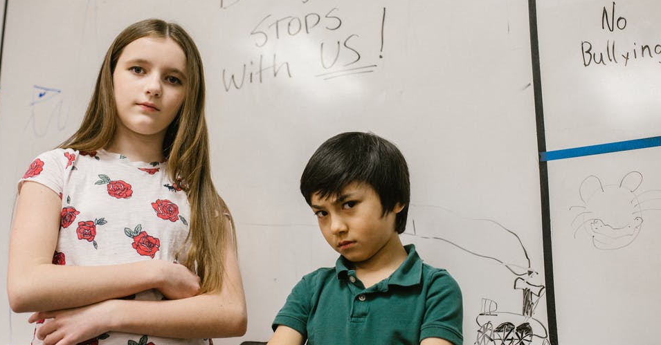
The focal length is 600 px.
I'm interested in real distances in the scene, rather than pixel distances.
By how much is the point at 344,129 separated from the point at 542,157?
45cm

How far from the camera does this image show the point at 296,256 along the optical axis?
141 centimetres

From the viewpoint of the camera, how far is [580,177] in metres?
1.18

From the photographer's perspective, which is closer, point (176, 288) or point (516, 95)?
point (176, 288)

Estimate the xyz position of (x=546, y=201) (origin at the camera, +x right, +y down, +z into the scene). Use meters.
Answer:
(0.43, 0.06, 1.20)

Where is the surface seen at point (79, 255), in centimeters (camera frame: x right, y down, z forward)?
(-42, 14, 98)

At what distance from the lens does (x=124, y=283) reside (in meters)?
0.93

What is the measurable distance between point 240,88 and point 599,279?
3.16ft

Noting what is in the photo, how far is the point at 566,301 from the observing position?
115cm

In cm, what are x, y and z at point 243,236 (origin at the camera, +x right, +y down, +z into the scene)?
(-22, 16, 149)

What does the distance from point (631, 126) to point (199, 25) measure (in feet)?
3.70

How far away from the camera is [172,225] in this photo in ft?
3.50

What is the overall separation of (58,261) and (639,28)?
3.85ft

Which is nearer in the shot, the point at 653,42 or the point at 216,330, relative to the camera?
the point at 216,330

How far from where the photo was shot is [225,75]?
161 centimetres

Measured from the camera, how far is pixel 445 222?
1278mm

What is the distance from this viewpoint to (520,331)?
1176 millimetres

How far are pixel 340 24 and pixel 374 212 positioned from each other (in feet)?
2.14

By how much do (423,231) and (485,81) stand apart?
13.9 inches

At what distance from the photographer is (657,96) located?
45.8 inches

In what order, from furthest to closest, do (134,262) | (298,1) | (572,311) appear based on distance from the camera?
(298,1) → (572,311) → (134,262)

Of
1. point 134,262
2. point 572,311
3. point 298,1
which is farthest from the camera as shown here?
point 298,1

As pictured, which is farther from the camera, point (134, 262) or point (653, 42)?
point (653, 42)
